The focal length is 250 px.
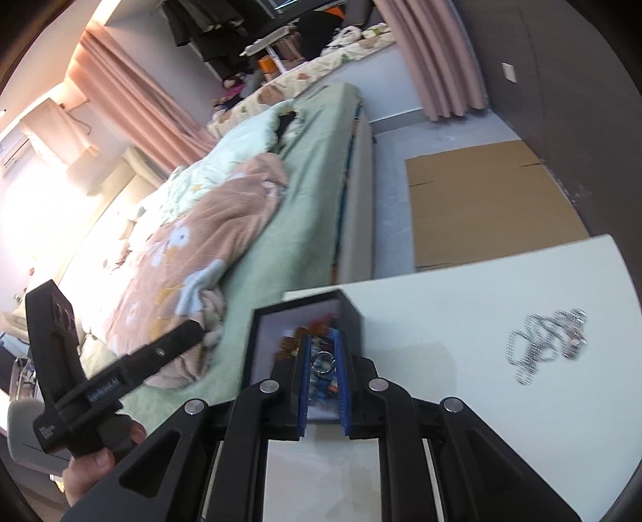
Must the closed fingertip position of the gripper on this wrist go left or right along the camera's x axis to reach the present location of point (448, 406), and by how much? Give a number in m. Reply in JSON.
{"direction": "right", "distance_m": 0.038}

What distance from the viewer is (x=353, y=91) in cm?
110.8

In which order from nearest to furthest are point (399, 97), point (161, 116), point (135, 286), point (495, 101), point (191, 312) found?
1. point (191, 312)
2. point (135, 286)
3. point (495, 101)
4. point (399, 97)
5. point (161, 116)

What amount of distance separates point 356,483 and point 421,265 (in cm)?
71.8

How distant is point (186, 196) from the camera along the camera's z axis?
85.6 cm

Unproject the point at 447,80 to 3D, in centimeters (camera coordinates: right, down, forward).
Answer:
(69.7, -107.2, 90.3)

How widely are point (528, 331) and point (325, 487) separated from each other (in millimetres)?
235

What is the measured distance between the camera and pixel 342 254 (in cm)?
58.2

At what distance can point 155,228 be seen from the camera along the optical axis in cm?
100.1

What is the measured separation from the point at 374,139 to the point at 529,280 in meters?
1.512

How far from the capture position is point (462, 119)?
1108 mm

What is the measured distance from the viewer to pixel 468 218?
76.4 centimetres

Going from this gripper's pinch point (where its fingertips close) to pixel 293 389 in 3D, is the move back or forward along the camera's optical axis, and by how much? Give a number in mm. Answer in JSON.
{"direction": "back", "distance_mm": 49}

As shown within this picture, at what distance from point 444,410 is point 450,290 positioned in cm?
19.0

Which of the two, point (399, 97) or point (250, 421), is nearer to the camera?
point (250, 421)

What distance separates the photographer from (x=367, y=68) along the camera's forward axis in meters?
1.073

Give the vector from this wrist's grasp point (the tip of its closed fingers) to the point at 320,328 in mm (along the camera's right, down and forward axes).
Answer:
(-1, 18, 123)

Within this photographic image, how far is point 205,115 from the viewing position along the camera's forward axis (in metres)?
1.638

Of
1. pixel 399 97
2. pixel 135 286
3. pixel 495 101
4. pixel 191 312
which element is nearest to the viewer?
pixel 191 312

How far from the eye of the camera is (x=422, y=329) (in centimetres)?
22.0

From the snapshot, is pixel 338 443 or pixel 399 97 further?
pixel 399 97

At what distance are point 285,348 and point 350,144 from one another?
848 millimetres

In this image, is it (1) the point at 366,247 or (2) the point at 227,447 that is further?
(1) the point at 366,247

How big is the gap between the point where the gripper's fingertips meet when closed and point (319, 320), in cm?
13.0

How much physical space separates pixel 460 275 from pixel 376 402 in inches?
8.00

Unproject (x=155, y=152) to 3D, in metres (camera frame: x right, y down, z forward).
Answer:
(-1.499, -1.111, 1.658)

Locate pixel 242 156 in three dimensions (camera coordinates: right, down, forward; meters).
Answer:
(-0.247, -0.376, 0.689)
